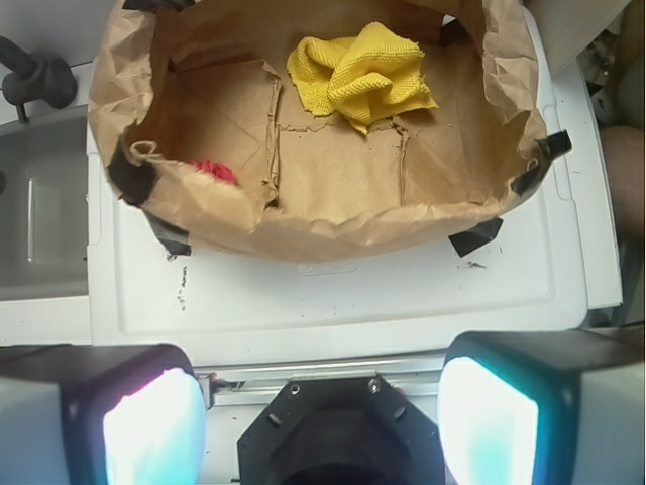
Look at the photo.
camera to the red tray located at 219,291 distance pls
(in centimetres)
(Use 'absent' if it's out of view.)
absent
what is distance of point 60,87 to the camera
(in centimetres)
I'd say 29.4 centimetres.
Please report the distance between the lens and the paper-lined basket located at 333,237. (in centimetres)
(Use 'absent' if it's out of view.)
Its depth is about 14.3 centimetres.
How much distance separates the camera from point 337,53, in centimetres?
25.7 centimetres or so.
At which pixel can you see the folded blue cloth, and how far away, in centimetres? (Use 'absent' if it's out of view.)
absent
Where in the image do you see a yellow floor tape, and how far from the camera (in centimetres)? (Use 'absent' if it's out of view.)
absent
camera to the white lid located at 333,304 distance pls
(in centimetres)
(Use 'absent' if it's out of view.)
26.8 centimetres or so.
